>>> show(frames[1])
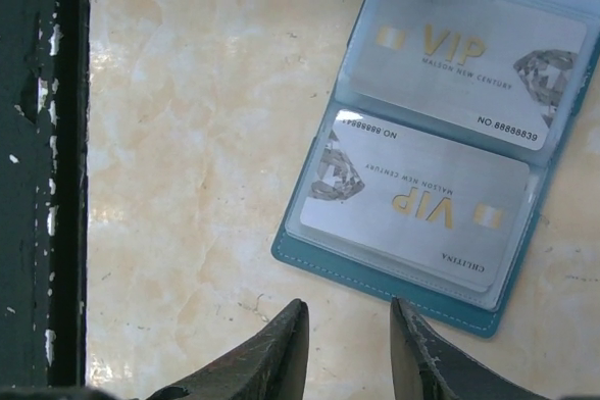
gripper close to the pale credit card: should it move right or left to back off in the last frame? Left
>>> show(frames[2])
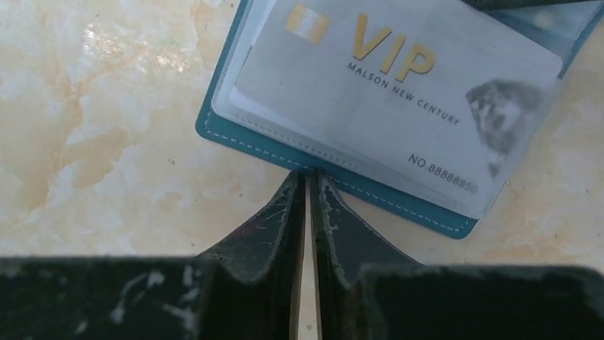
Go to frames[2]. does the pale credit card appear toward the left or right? Right
